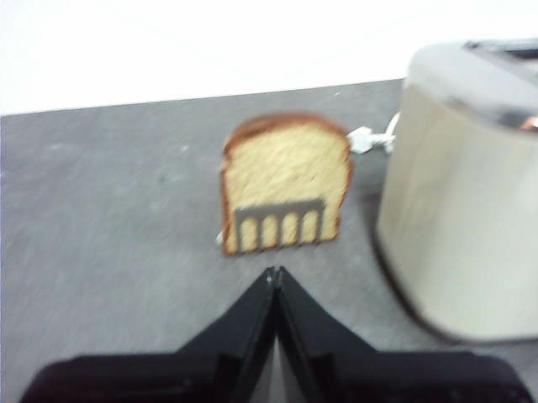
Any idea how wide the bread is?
109 millimeters

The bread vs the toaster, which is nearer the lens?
The toaster

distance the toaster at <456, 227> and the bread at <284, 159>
132 millimeters

